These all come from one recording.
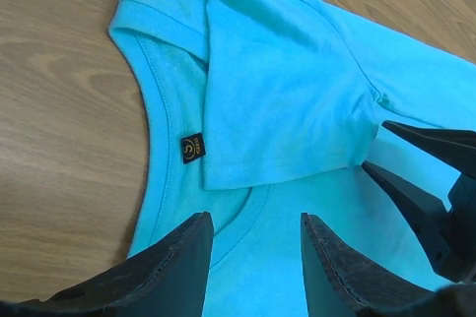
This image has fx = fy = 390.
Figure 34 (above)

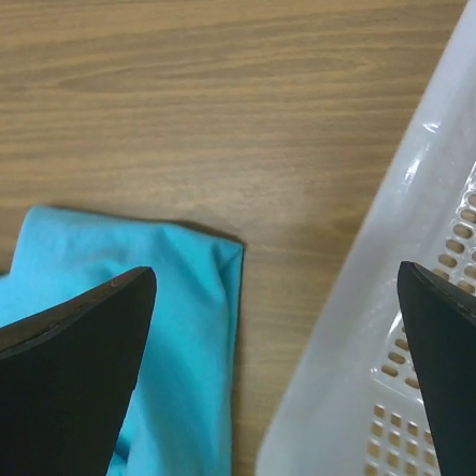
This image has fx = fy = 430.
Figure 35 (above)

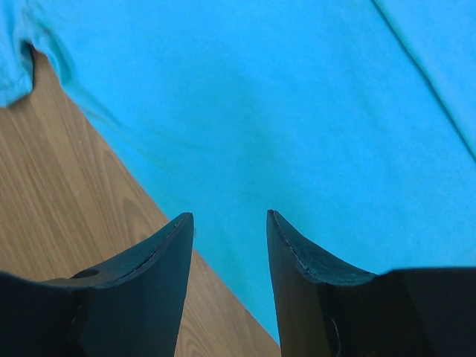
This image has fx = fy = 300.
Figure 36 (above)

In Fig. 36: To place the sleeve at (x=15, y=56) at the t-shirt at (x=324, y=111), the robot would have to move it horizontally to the right in the image.
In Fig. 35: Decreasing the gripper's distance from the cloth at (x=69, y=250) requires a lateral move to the left.
